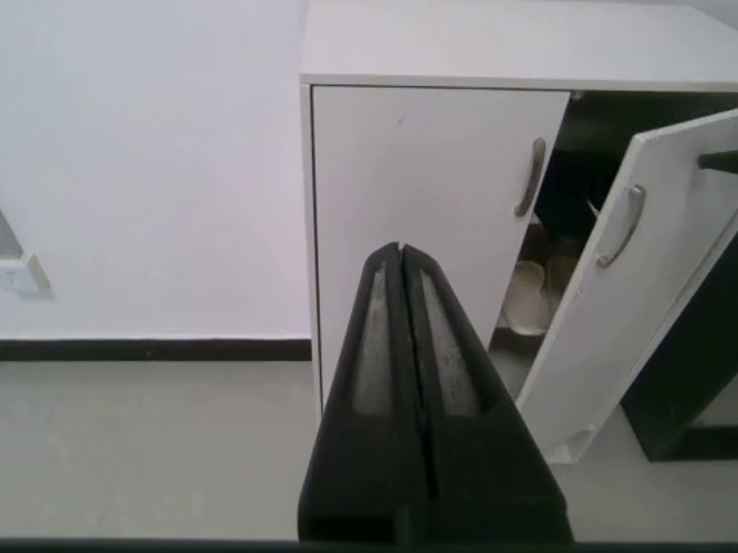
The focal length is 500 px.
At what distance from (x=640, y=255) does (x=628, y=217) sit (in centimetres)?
8.3

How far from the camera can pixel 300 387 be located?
1058mm

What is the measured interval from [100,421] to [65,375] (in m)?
0.15

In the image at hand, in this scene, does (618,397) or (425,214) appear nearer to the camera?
(425,214)

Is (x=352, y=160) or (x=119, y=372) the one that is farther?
(x=119, y=372)

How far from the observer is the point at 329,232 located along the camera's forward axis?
53.9 cm

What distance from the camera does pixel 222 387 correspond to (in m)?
1.04

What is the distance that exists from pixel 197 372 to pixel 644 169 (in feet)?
3.02

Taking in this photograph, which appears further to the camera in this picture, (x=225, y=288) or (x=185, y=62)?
(x=225, y=288)

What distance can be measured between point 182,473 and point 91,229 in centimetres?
46.8

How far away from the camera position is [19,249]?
2.850 ft

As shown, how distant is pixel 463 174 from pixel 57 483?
0.90 m

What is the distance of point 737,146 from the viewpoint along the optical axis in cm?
48.4

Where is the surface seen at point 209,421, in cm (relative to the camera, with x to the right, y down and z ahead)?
(-31.7, 28.8, 99.0)

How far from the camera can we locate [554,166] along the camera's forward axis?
710 mm

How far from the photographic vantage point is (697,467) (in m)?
0.99

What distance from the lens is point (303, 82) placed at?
0.42 meters

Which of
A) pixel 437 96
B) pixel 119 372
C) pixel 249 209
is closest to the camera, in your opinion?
pixel 437 96

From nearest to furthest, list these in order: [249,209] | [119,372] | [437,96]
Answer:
[437,96] → [249,209] → [119,372]

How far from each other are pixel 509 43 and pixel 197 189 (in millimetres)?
523

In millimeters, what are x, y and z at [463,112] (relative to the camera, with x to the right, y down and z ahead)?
(86, -150, 465)

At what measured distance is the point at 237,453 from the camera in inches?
37.36

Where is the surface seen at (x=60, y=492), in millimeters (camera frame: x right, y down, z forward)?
(-554, 387, 883)
